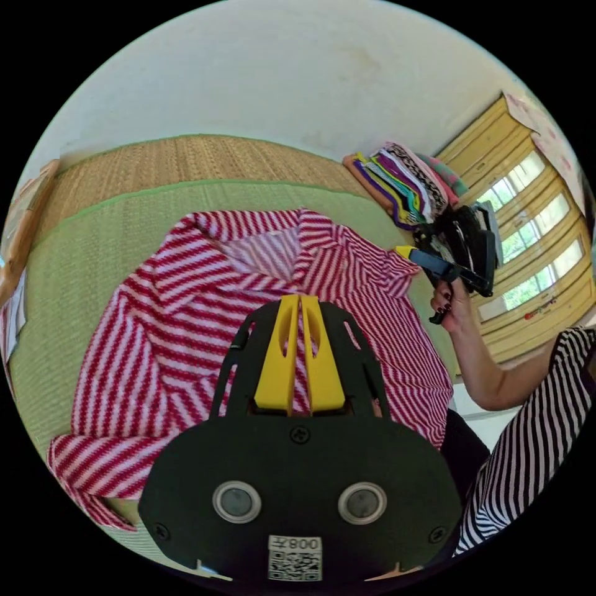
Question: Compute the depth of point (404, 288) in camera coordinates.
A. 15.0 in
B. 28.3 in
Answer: A. 15.0 in

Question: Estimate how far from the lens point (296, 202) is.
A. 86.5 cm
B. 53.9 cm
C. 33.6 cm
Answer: C. 33.6 cm

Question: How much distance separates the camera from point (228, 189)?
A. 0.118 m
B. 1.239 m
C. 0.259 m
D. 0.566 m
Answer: C. 0.259 m

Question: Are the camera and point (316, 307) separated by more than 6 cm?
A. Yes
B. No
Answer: A. Yes

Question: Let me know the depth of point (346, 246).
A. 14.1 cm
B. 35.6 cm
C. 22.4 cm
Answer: B. 35.6 cm

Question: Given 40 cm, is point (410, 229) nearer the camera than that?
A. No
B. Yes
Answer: A. No

